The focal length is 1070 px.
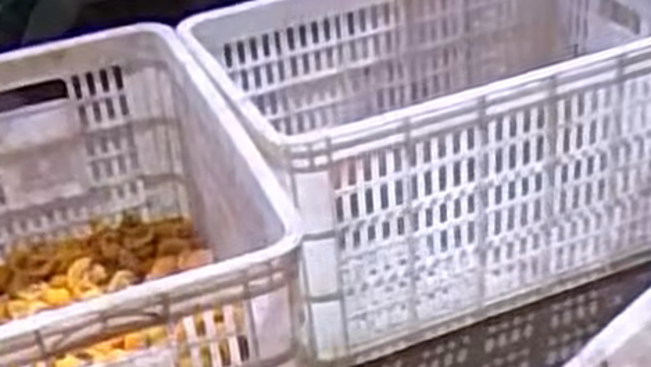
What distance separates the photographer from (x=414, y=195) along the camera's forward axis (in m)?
1.048

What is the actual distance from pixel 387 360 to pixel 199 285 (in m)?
0.352

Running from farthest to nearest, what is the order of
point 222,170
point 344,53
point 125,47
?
point 344,53
point 125,47
point 222,170

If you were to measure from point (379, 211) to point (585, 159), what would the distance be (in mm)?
232

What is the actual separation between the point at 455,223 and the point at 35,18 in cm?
83.0

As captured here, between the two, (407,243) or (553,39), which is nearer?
(407,243)

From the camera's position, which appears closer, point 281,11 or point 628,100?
point 628,100

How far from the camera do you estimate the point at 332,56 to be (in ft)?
4.296

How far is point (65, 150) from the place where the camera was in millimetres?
1249

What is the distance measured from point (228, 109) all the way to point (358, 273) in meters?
0.219

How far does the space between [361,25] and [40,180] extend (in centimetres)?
42.8

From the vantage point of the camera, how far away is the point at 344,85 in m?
1.342

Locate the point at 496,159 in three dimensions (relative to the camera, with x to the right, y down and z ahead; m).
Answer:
(0.170, -0.024, 1.064)

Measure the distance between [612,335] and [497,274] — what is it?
70.0 centimetres

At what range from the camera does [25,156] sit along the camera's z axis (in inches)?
48.57

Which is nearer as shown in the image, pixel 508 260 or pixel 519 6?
pixel 508 260

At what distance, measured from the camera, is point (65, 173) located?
1.264 metres

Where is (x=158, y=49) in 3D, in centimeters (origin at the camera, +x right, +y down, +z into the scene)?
(-18.7, -15.0, 119.3)

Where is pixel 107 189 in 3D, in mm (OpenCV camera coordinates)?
(-265, 8, 1292)

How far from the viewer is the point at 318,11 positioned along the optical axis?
1.269m

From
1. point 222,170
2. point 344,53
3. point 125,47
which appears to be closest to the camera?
point 222,170

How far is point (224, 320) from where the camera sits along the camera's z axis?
84.9 centimetres

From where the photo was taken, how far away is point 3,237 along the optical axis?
1.263 meters
